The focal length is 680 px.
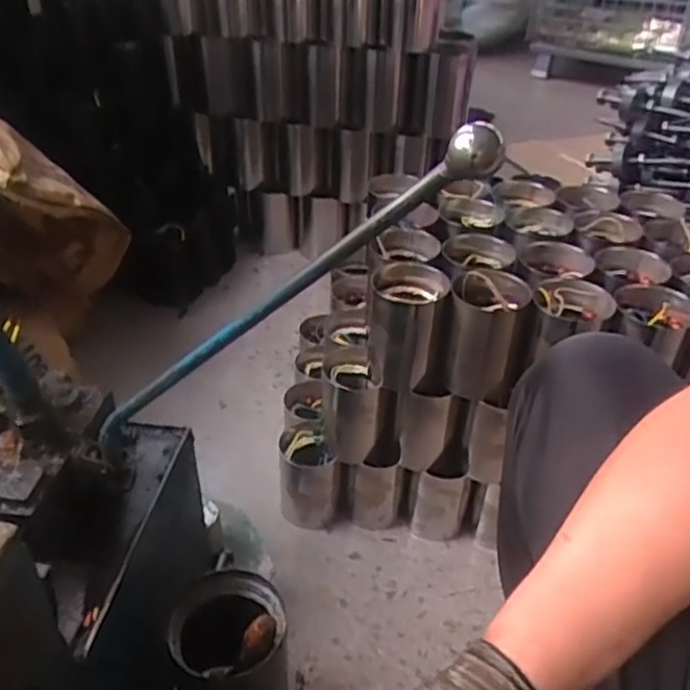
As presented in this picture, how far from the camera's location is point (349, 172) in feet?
5.106

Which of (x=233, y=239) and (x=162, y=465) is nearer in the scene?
(x=162, y=465)

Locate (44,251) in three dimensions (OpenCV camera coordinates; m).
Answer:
(-0.450, -0.140, 1.020)

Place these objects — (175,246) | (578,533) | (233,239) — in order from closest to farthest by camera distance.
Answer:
(578,533), (175,246), (233,239)

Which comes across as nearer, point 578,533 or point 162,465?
point 578,533

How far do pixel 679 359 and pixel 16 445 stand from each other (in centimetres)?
67.1

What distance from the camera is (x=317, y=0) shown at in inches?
57.14

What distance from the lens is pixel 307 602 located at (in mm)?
883

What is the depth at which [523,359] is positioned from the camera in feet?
2.639

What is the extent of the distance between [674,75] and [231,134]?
99.3 centimetres

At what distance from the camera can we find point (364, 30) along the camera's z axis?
57.33 inches

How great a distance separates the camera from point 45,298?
110.4cm

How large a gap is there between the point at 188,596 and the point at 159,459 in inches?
5.76

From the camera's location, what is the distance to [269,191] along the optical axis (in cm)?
160.6

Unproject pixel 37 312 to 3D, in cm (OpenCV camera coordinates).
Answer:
(-50.7, -5.4, 112.1)

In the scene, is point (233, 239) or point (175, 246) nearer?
point (175, 246)

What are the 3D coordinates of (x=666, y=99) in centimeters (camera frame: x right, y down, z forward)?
(70.3, -53.6, 148.8)

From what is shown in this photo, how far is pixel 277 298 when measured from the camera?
0.451 m

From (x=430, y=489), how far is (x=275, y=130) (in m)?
0.959

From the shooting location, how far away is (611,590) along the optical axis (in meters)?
0.363

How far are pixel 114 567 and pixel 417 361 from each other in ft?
1.393

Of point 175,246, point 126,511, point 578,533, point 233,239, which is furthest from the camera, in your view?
point 233,239

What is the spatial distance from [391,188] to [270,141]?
0.607 m
